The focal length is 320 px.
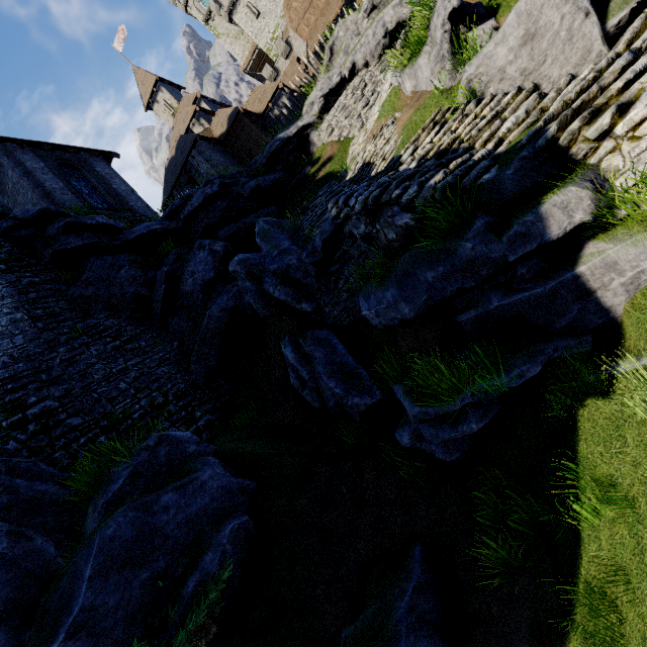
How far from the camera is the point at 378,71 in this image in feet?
55.9

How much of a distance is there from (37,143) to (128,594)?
22.6 meters

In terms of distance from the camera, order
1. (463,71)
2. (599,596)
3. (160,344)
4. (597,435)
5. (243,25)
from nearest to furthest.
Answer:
(599,596)
(597,435)
(463,71)
(160,344)
(243,25)

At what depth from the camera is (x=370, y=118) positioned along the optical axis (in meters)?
15.4

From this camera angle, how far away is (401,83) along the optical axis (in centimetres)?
1063

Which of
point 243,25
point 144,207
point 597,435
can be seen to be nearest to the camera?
point 597,435

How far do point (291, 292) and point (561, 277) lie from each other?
807 cm

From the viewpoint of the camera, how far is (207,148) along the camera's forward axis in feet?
83.5

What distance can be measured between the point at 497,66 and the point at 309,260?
5.79m

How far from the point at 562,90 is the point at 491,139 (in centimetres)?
116

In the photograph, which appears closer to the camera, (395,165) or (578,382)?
(578,382)

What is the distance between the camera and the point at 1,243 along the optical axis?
44.3 feet

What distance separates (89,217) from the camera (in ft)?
49.6

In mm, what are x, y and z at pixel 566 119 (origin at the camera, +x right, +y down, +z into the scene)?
(3235, -2711, 4305)

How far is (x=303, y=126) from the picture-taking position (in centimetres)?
1902

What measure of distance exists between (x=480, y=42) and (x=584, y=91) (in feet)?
14.3

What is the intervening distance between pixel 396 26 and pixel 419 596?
22.1 meters

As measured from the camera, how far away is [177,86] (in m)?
39.2

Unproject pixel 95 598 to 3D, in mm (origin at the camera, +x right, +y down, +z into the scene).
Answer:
(-3719, 4494, 5277)

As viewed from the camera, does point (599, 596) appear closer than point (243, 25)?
Yes

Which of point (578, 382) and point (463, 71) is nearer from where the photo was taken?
point (578, 382)

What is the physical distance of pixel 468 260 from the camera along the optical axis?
15.7ft

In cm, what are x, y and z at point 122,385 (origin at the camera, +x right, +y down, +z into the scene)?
(-760, 236, 1226)
